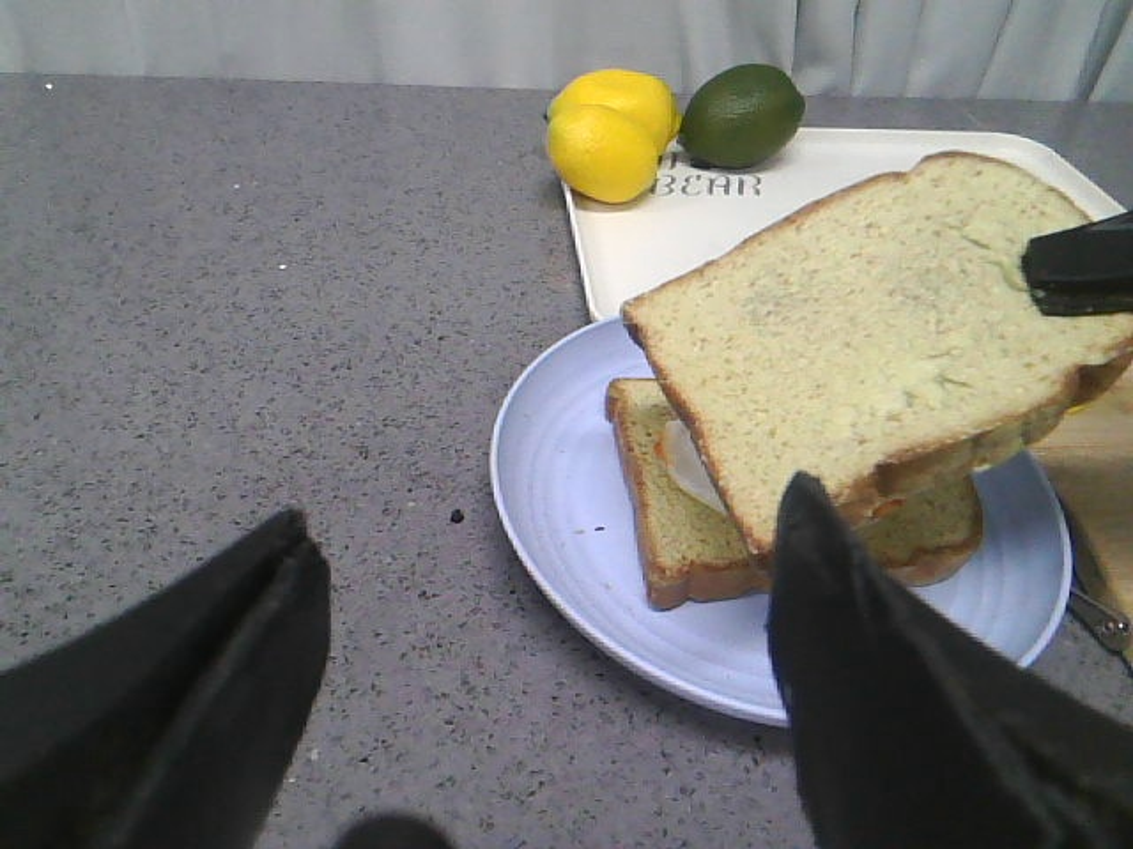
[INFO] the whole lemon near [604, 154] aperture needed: 7 centimeters
